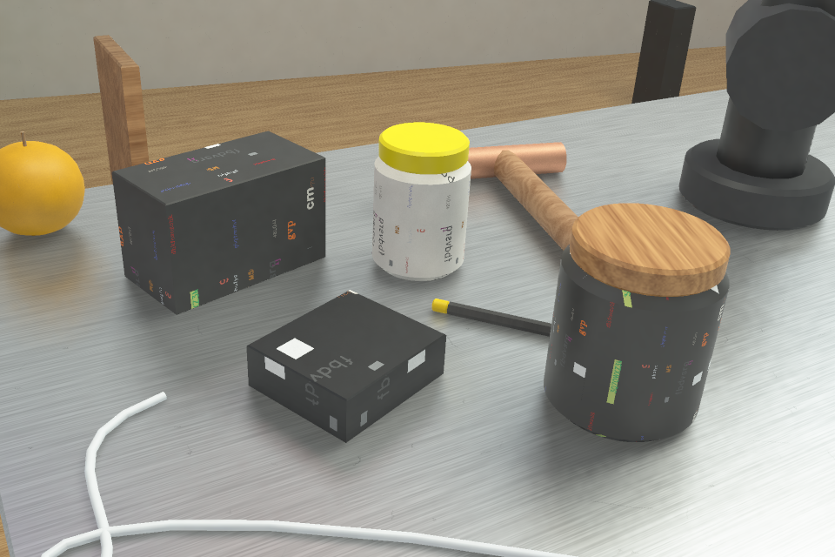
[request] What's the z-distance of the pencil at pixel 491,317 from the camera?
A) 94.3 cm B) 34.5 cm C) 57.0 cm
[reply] C
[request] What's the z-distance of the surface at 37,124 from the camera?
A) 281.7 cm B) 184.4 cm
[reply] A
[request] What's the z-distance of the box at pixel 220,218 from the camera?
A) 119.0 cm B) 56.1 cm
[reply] B
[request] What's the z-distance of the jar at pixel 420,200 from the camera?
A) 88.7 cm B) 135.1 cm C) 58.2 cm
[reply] C
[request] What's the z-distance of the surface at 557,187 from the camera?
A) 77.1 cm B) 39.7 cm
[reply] A
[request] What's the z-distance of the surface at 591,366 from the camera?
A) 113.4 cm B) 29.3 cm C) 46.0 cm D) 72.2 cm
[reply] C
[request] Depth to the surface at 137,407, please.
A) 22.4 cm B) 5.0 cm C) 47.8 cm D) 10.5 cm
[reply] C
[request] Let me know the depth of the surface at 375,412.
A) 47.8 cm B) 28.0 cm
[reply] A
